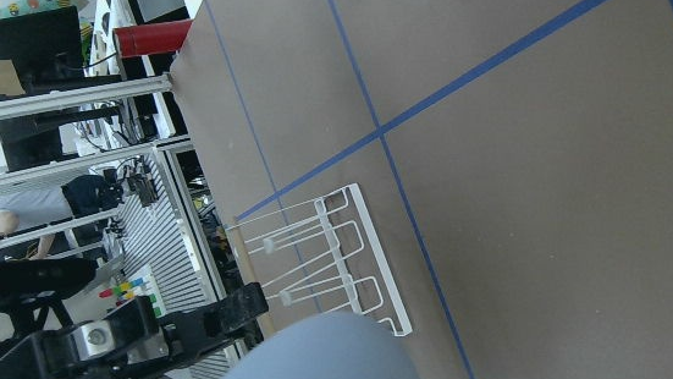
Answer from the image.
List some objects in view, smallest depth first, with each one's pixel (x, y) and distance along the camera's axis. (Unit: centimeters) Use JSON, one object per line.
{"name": "white dish rack", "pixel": [326, 252], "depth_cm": 92.2}
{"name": "red cylinder", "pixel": [165, 37], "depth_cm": 127.5}

